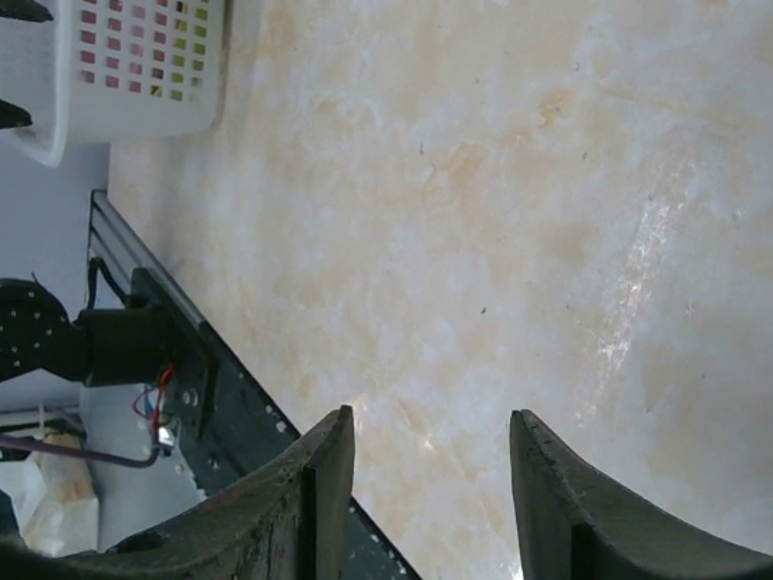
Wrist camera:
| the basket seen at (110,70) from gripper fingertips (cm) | 33.1 |
